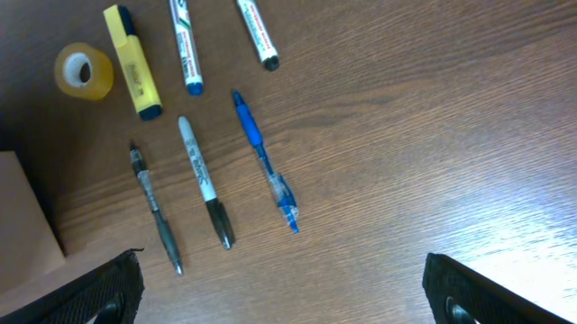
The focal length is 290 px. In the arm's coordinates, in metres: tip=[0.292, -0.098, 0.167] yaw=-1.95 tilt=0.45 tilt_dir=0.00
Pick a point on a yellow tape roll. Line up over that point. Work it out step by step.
Yellow tape roll: at (83, 67)
Spot straight below the gripper: (321, 197)
Gap right in the image ≈ -0.254 m
Gap up in the image ≈ 0.132 m
Image right, in the arm's axes = (cos(yaw), sin(yaw)) = (cos(-1.95), sin(-1.95)) = (-0.370, -0.929)
Image up, in the arm's axes = (-sin(yaw), cos(yaw)) = (0.929, -0.370)
Move = gap right × image right + gap up × image up = -0.254 × (-0.370, -0.929) + 0.132 × (0.929, -0.370) = (0.217, 0.187) m
Target = tip + move = (0.292, -0.098) + (0.217, 0.187) = (0.509, 0.089) m
Distance to move = √(0.217² + 0.187²) = 0.286 m
Lined up before the move (within 0.02 m)? 0.286 ≥ 0.02, so no
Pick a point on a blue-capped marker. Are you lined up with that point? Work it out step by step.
Blue-capped marker: at (279, 187)
Spot straight below the gripper: (321, 197)
Gap right in the image ≈ -0.037 m
Gap up in the image ≈ 0.010 m
Image right, in the arm's axes = (cos(yaw), sin(yaw)) = (cos(-1.95), sin(-1.95)) = (-0.370, -0.929)
Image up, in the arm's axes = (-sin(yaw), cos(yaw)) = (0.929, -0.370)
Move = gap right × image right + gap up × image up = -0.037 × (-0.370, -0.929) + 0.010 × (0.929, -0.370) = (0.023, 0.031) m
Target = tip + move = (0.292, -0.098) + (0.023, 0.031) = (0.315, -0.067) m
Distance to move = √(0.023² + 0.031²) = 0.039 m
Lined up (within 0.02 m)? 0.039 ≥ 0.02, so no
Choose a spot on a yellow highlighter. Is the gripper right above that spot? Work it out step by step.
Yellow highlighter: at (137, 73)
Spot straight below the gripper: (321, 197)
Gap right in the image ≈ -0.180 m
Gap up in the image ≈ 0.120 m
Image right, in the arm's axes = (cos(yaw), sin(yaw)) = (cos(-1.95), sin(-1.95)) = (-0.370, -0.929)
Image up, in the arm's axes = (-sin(yaw), cos(yaw)) = (0.929, -0.370)
Move = gap right × image right + gap up × image up = -0.180 × (-0.370, -0.929) + 0.120 × (0.929, -0.370) = (0.178, 0.123) m
Target = tip + move = (0.292, -0.098) + (0.178, 0.123) = (0.470, 0.025) m
Distance to move = √(0.178² + 0.123²) = 0.216 m
Lined up (within 0.02 m)? 0.216 ≥ 0.02, so no
